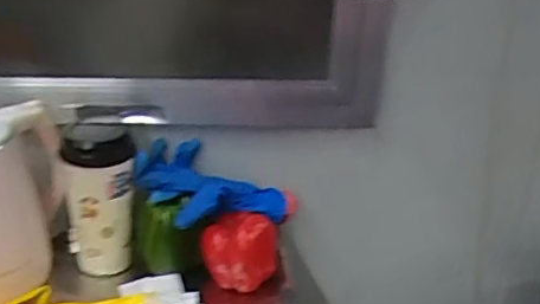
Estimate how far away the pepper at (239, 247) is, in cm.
79.4
